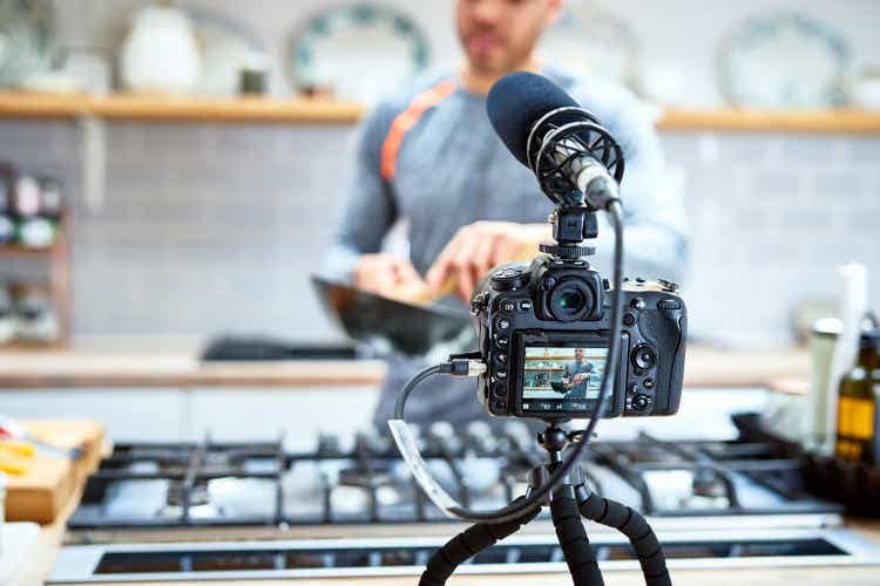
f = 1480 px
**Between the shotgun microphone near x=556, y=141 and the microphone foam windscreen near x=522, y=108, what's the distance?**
Close to 0.07 m.

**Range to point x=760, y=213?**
I'd estimate 3.52 m.

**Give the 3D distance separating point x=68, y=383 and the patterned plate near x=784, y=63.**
They're about 1.77 m apart.

